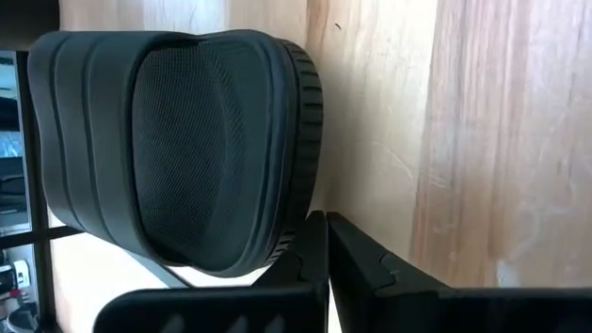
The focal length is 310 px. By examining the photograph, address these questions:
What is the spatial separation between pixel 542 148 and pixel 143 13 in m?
0.217

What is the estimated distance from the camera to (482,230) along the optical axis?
0.080m

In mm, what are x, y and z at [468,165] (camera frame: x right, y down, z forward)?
(46, 0, 81)

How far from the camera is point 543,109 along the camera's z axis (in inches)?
2.75

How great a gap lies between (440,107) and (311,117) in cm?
3.8

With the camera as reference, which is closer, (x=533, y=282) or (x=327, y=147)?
(x=533, y=282)

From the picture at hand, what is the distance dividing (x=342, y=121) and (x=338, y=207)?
3.0cm

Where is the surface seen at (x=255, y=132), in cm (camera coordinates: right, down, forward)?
(-1.3, -1.1, 9.8)

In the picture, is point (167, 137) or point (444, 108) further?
point (167, 137)

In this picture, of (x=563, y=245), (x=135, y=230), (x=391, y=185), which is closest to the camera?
(x=563, y=245)

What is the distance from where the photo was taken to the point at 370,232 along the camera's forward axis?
0.102 meters

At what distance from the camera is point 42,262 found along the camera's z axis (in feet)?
1.489

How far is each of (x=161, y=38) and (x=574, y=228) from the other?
132mm

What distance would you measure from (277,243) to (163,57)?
0.078 meters

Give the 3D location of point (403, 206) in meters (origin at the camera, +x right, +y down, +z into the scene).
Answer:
(0.033, 0.012, 0.093)

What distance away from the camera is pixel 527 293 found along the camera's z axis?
3.5cm

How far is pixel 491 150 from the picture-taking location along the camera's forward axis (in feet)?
0.253

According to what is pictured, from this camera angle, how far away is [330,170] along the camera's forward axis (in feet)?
0.362

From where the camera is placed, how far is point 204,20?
15.1 cm

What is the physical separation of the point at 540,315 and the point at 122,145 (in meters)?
0.128

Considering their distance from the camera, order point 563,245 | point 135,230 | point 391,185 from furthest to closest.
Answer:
point 135,230 → point 391,185 → point 563,245

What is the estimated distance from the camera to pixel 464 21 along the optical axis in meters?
0.079

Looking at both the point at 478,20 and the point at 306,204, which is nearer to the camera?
the point at 478,20
